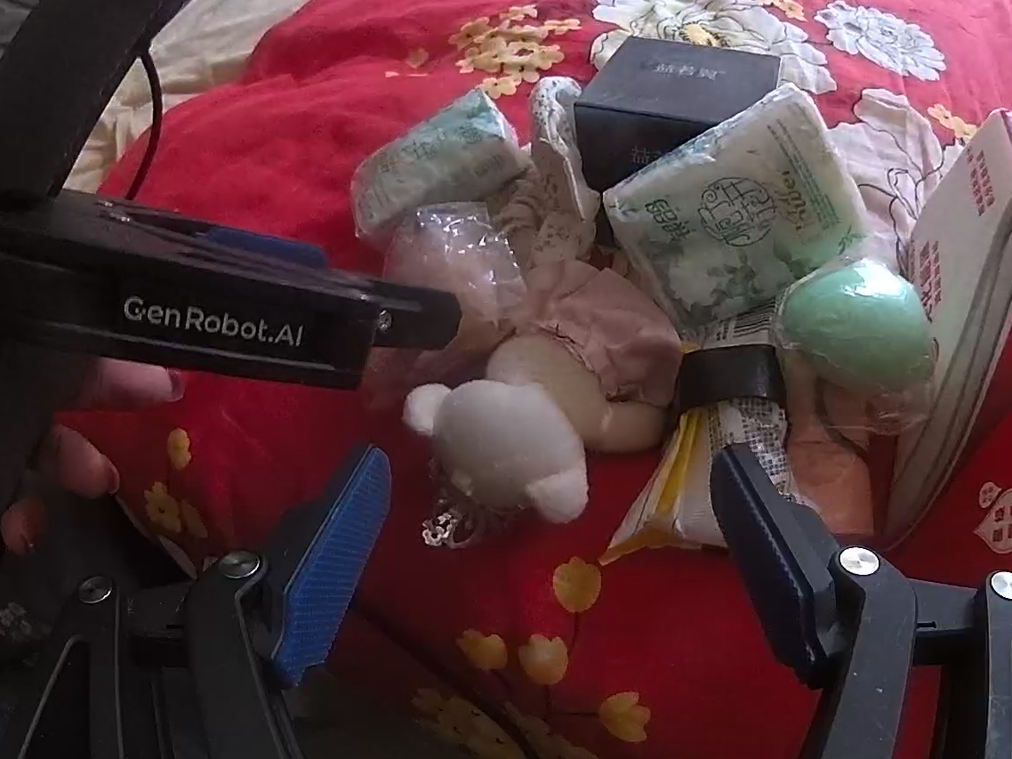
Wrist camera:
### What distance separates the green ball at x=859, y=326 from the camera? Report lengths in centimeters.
14.2 centimeters

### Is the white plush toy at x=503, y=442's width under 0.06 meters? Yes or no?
yes

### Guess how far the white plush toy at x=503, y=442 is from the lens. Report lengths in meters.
0.151 meters

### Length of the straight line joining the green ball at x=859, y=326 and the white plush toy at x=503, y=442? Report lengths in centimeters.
10.8 centimeters

